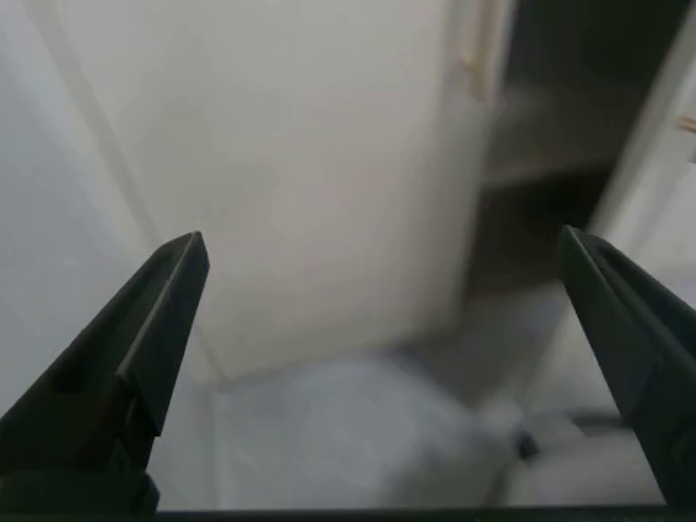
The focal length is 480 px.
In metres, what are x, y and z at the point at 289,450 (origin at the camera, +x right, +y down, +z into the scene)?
(-0.100, 0.322, 0.796)

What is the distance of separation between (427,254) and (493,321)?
0.351 meters

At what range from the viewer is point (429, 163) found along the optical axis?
0.552 m

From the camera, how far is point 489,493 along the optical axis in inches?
29.01

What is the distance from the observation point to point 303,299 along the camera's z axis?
67.6 cm

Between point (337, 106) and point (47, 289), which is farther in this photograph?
point (337, 106)

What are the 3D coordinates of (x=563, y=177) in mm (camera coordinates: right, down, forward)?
(310, -120, 678)

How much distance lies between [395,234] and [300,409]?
396 mm

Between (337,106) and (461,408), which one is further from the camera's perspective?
(461,408)

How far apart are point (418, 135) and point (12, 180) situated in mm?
374

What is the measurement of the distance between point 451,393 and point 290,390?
0.294m

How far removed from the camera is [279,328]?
71.1 cm

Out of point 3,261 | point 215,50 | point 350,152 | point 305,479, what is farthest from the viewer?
point 305,479

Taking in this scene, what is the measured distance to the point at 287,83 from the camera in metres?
0.429

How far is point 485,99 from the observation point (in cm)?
49.5

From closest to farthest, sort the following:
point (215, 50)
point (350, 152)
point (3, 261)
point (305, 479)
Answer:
point (3, 261)
point (215, 50)
point (350, 152)
point (305, 479)

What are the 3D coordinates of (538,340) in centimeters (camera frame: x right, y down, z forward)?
(37.6, 15.6, 92.5)

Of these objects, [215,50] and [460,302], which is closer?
[215,50]

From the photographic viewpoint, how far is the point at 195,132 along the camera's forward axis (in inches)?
17.20

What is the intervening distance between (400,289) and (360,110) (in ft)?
1.050

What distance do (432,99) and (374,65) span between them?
79 millimetres

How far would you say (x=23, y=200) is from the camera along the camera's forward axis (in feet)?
0.983

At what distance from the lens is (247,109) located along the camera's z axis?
0.436m
